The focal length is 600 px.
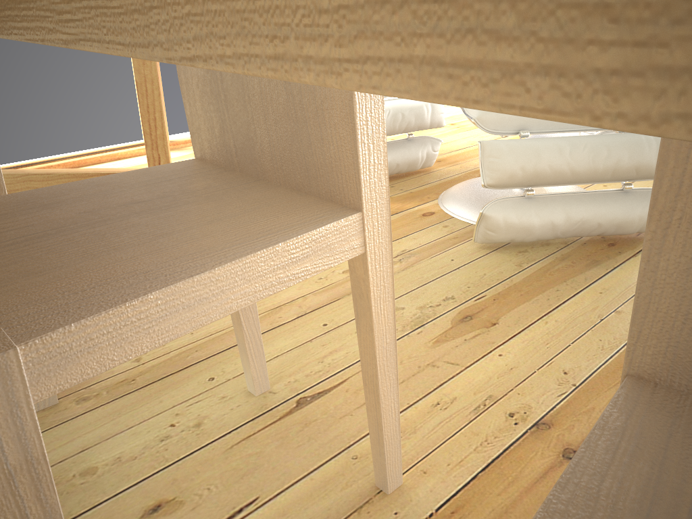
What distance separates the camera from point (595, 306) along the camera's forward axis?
1.34 metres

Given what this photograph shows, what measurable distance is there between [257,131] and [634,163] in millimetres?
1195

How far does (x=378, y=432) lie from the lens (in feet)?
2.62

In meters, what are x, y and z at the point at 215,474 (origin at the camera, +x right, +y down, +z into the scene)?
(-0.19, 0.35, 0.89)

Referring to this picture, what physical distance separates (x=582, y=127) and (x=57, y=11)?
1.54 meters

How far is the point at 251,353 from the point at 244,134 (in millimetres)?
422

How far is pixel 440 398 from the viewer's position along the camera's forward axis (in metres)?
1.05

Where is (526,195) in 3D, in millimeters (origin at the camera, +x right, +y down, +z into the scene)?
(482, -123, 1602)

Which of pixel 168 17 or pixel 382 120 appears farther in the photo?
pixel 382 120

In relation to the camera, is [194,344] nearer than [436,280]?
Yes

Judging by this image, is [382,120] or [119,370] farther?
[119,370]

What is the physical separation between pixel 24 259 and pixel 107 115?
168 cm

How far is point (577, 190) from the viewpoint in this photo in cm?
197

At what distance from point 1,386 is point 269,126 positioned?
1.36 ft

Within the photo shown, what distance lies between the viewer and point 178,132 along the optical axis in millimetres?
2867

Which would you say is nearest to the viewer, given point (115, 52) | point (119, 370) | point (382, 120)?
point (115, 52)

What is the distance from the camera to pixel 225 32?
0.72ft

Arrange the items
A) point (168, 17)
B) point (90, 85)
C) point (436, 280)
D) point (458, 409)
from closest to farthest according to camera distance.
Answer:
point (168, 17), point (458, 409), point (436, 280), point (90, 85)

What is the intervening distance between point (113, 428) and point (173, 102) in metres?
2.10

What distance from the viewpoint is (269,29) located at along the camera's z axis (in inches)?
7.8

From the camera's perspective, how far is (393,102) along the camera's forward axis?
216cm

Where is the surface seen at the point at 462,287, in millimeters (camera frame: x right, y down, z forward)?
(281, 111, 1442)

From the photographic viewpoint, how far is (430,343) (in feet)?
3.98
